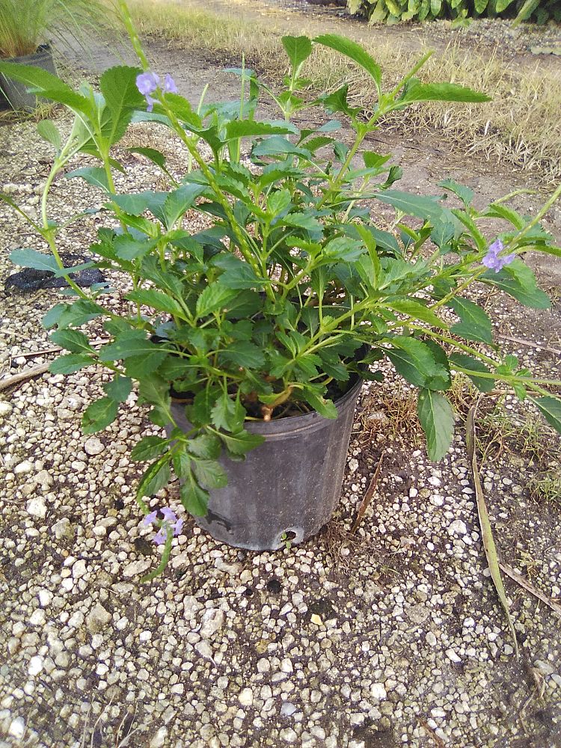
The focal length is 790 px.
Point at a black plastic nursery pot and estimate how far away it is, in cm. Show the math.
Location: (281, 479)
Edges: (217, 539), (360, 385)
Span in the image = √((360 − 217)² + (539 − 385)²) = 210 px
True span ≈ 19.7 cm
Depth = focal length × true span / span in the image = 790 × 19.7 / 210 = 74.1 cm
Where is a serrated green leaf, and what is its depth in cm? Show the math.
Location: (436, 422)
Edges: (431, 390), (440, 459)
Span in the image = √((440 − 431)² + (459 − 390)²) = 70 px
True span ≈ 5.8 cm
Depth = focal length × true span / span in the image = 790 × 5.8 / 70 = 65.5 cm
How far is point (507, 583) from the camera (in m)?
0.790
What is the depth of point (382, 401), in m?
0.958
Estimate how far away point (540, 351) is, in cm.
106.1
